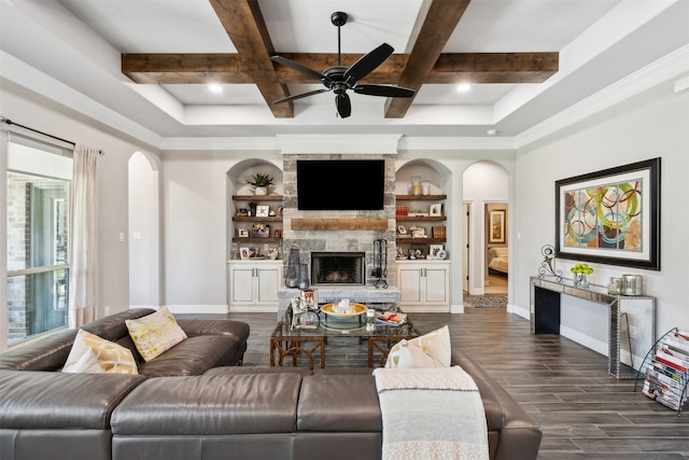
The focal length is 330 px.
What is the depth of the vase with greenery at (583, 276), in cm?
372.4
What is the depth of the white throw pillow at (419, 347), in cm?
175.9
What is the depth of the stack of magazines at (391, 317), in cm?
321.6
